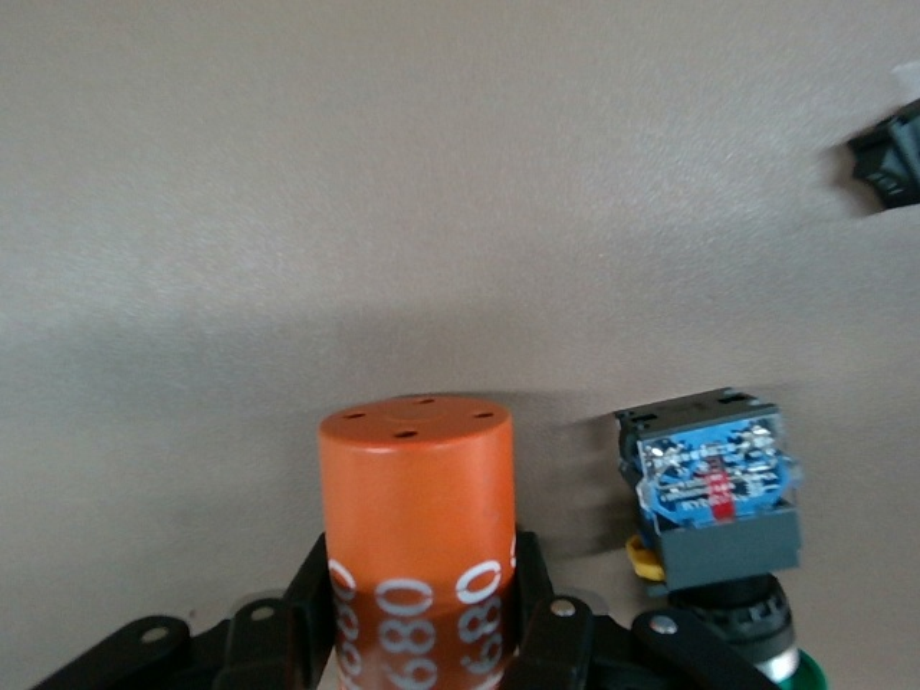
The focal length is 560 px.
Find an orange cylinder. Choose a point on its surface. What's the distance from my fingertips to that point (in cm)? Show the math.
Where the fingertips would meet: pixel (429, 561), depth: about 16.4 cm
Orange cylinder: pixel (417, 467), depth: about 11.3 cm
Forward = object depth - fingertip depth = 11.3 - 16.4 = -5.1 cm
Right of the fingertips: about 0.1 cm
Down from the fingertips: about -3.9 cm
Distance = sqrt(forward^2 + right^2 + down^2) = sqrt((-5.1)^2 + 0.1^2 + (-3.9)^2) = 6.4 cm
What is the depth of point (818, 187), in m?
0.143
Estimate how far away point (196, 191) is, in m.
0.151
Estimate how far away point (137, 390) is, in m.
0.160
